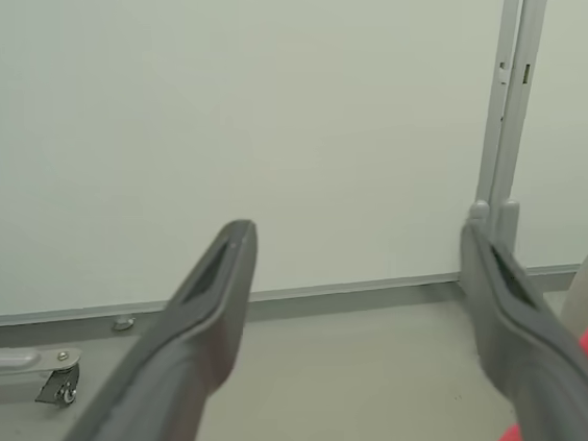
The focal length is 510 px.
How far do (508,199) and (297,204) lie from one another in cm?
41.6

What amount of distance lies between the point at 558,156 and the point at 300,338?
0.60 m

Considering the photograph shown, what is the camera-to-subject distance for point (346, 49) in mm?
810

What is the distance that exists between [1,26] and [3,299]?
0.44 m

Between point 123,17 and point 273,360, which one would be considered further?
point 273,360

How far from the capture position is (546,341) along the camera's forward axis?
76 mm

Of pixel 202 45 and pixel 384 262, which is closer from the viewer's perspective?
pixel 202 45

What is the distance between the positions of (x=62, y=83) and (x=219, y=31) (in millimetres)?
238

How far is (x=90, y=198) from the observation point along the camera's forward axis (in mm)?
839

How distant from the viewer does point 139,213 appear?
863 mm

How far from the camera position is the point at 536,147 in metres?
0.93

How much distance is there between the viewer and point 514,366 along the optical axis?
0.08m

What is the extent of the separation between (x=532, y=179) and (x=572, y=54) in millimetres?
241

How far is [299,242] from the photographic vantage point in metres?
0.93

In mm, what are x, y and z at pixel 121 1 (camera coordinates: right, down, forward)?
(-240, -307, 731)

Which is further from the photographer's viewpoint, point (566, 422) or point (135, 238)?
point (135, 238)

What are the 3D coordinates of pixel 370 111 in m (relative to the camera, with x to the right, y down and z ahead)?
(0.131, -0.185, 0.857)

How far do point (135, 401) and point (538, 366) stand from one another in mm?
58

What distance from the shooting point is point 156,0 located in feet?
2.42

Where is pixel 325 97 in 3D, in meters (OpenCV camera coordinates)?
(0.053, -0.201, 0.835)

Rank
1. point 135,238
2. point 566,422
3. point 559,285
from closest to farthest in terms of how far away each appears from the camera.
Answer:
point 566,422, point 135,238, point 559,285

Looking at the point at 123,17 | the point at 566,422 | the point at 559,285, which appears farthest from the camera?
the point at 559,285

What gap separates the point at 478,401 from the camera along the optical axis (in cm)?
80.0
